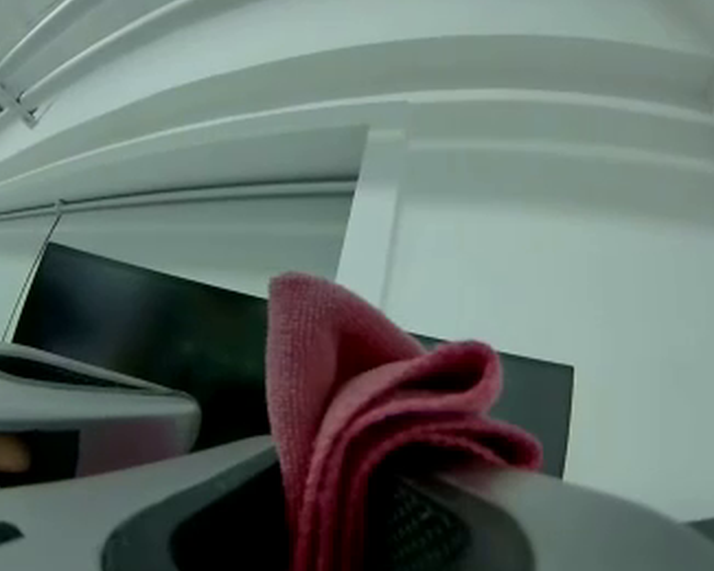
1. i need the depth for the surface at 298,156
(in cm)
89.0
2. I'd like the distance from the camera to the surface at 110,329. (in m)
0.264
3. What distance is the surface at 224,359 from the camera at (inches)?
11.1
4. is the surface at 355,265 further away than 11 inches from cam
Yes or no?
yes
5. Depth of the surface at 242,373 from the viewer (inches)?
11.1
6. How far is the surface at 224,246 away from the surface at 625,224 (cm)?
105.0
